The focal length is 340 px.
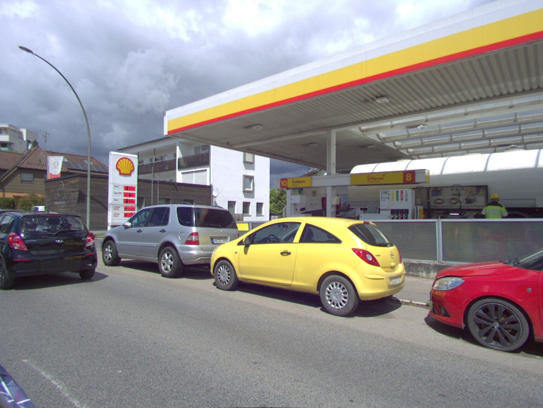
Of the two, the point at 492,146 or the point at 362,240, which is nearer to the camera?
the point at 362,240

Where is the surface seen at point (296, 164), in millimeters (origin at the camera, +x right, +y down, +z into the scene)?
(1712, -2655, 23264)

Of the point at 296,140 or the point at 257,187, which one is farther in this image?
the point at 257,187

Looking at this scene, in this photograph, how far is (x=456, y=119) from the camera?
1370 centimetres

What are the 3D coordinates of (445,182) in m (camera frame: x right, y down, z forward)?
(6.64, -0.80, 13.04)

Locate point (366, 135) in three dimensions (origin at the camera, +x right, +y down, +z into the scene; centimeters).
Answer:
(449, -316, 1619)

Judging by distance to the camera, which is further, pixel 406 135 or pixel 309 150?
pixel 309 150

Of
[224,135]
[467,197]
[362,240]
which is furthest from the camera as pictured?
[224,135]

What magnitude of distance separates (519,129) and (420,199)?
23.3 feet

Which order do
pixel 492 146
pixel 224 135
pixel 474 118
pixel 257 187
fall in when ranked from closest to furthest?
pixel 474 118
pixel 224 135
pixel 492 146
pixel 257 187

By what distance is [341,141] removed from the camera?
56.9 ft

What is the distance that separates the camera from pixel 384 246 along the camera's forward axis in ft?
17.5

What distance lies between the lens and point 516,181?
1167 cm

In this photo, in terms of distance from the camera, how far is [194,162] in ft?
104

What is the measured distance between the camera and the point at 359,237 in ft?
16.6

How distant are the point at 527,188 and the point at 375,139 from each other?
712 centimetres

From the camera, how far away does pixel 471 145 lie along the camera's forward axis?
1958cm

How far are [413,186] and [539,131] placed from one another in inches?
284

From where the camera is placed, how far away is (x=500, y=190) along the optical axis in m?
12.0

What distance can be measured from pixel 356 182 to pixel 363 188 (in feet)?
5.72

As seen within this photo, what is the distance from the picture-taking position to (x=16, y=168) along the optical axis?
38.2m

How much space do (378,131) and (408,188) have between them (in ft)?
10.3

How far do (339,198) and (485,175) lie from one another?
530 cm
